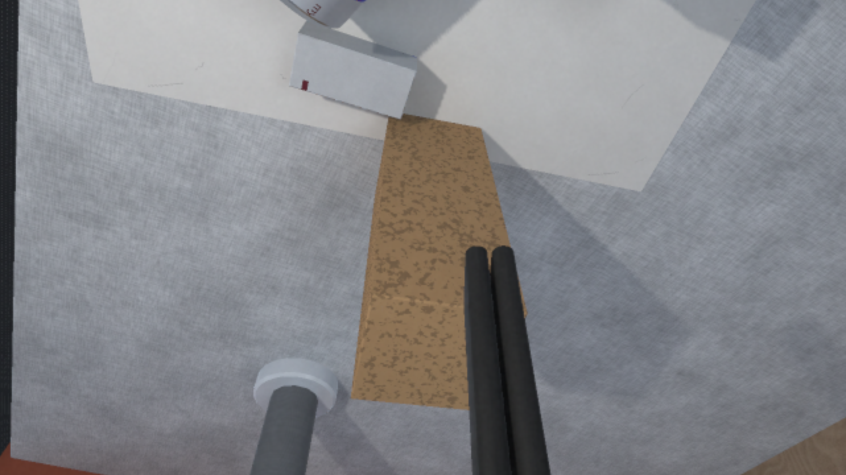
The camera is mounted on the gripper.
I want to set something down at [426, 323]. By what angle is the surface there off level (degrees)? 0 deg
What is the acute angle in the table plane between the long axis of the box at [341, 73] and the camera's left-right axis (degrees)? 18 deg
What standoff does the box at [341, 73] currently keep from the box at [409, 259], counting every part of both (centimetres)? 0.8 cm
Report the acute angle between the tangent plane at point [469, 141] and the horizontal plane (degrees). 90 deg
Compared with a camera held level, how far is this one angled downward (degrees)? 51 deg
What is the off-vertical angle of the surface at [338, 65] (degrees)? 90 deg
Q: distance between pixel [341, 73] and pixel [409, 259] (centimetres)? 14.3 cm
